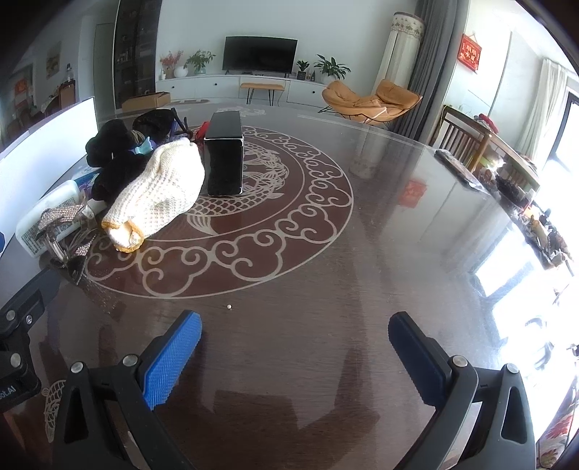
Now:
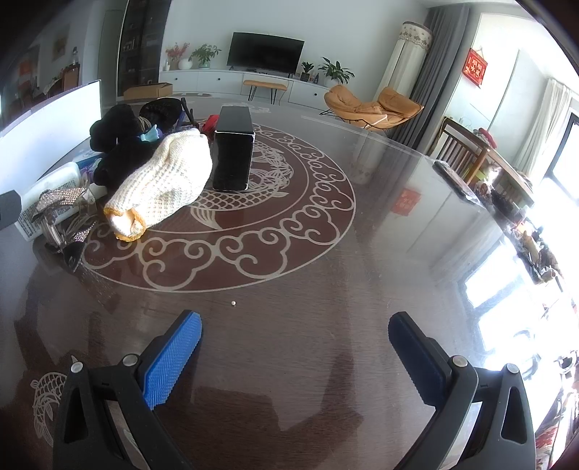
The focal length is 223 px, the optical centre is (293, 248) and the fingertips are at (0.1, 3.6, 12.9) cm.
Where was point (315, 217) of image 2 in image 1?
[311, 216]
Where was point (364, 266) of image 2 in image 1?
[363, 262]
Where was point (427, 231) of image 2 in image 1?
[434, 222]
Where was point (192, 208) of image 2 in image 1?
[188, 215]
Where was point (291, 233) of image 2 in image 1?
[287, 233]
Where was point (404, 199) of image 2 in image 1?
[410, 190]
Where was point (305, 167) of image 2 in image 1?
[301, 166]
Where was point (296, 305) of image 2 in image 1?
[292, 307]
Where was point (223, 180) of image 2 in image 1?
[218, 186]
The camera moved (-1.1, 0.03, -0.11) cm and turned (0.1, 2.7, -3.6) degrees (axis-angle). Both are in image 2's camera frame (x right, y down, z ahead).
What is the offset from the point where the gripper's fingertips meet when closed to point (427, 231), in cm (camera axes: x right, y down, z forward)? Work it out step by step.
In image 1: (434, 222)
Lens distortion: too large to triangulate
Estimated depth: about 24.2 cm
Right of the camera: about 16.7 cm
Down from the camera: about -2.2 cm
Offset = (right, down, depth) - fingertips = (16.7, -2.2, 24.2) - (0.1, 3.6, 12.9) = (16.6, -5.8, 11.3) cm
If I closed now, would that point be between the fingertips? no
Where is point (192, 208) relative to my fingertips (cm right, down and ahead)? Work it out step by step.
In image 1: (188, 215)
Lens distortion: small
Corrected for the turn = (188, 215) rotated by (-0.1, -2.7, 3.6) degrees = (177, 208)
Parallax in x = 177 - 192 = -15 px
Pixels from centre = 177 - 293 = -116 px
Depth = (focal length * move right - pixels from centre * move ahead) / parallax = (223 * (-1.1) - (-116) * (-0.11)) / (-15) = (-245.3 - 12.76) / (-15) = -258.06 / (-15) = 17.2 cm
Right of the camera: about -8.5 cm
Down from the camera: about -3.4 cm
Offset = (right, down, depth) - fingertips = (-8.5, -3.4, 17.2) - (0.1, 3.6, 12.9) = (-8.6, -7.0, 4.3) cm
If I closed now, would that point be between the fingertips? no
